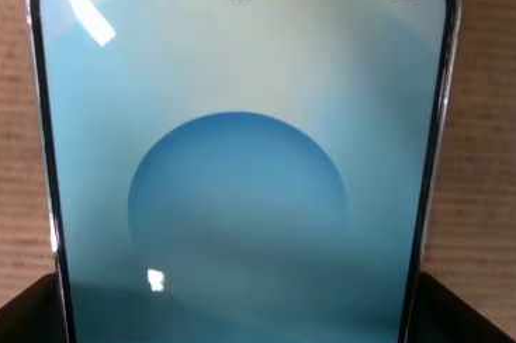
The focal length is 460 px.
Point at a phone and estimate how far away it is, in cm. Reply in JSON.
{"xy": [245, 68], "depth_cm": 7.5}
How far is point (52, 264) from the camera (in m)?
0.098
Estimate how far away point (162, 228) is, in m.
0.083
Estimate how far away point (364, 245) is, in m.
0.085
